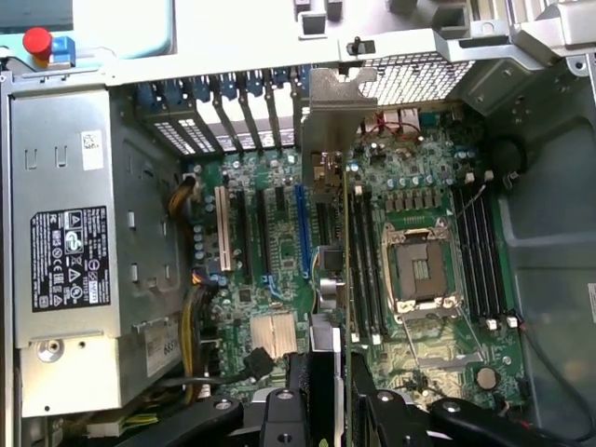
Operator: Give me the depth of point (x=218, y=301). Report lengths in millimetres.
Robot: I'd estimate 376 mm.
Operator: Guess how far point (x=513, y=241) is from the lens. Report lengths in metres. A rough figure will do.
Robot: Close to 0.37 m.
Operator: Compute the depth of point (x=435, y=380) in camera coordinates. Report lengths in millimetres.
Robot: 364 mm from the camera.
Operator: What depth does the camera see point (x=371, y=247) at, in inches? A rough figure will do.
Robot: Around 15 in.
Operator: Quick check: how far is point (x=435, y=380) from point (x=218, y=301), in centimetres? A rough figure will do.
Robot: approx 23 cm
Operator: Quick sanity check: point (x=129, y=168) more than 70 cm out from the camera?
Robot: Nope
